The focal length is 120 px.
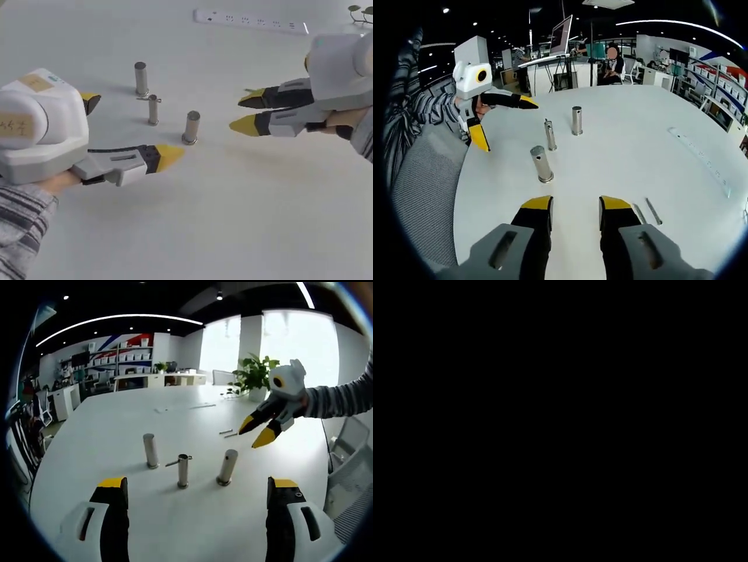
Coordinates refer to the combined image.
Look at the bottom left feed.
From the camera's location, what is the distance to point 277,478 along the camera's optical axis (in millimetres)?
195

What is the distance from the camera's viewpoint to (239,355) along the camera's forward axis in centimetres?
247.6

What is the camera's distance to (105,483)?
70 millimetres

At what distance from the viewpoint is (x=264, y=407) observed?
23.7 centimetres

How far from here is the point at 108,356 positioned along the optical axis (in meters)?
3.286

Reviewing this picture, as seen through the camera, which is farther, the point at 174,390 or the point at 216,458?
the point at 174,390

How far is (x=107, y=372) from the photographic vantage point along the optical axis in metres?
3.389

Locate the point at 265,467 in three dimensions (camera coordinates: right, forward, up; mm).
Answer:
(158, 228, -94)

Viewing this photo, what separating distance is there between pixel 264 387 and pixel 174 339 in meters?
5.253

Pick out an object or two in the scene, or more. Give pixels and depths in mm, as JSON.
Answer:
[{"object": "potted plant", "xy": [253, 375], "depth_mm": 733}]

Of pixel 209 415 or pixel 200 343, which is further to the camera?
pixel 200 343

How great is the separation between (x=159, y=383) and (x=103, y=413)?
2402 mm

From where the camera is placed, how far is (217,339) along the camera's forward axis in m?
3.132

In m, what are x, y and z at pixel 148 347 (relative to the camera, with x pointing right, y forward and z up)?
(-1.797, 3.887, 2.998)

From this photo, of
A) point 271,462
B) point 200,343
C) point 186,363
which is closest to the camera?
point 271,462

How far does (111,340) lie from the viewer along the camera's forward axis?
3141 millimetres

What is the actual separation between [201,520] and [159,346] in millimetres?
5480

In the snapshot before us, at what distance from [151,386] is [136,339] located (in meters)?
3.146
